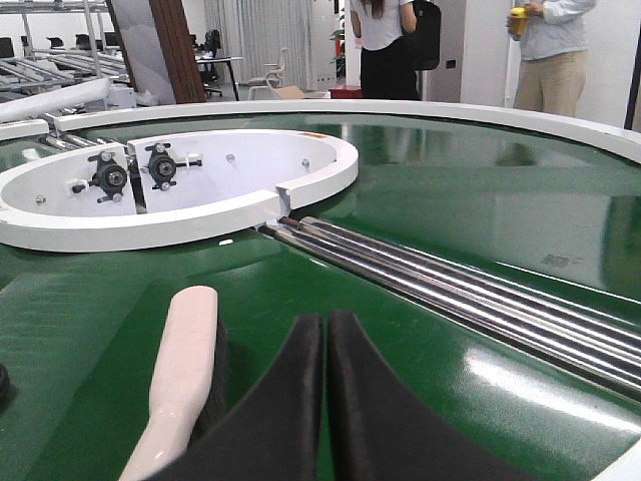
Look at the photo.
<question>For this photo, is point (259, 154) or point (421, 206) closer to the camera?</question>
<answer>Point (421, 206), I think.</answer>
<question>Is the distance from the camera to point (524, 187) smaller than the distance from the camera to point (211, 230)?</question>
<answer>No</answer>
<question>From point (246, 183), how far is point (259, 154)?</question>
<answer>I get 3.0 inches.</answer>
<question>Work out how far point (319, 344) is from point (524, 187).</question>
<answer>30.1 inches or so.</answer>
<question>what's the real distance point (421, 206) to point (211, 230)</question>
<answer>~12.1 inches</answer>
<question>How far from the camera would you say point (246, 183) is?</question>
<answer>Its depth is about 45.4 inches.</answer>
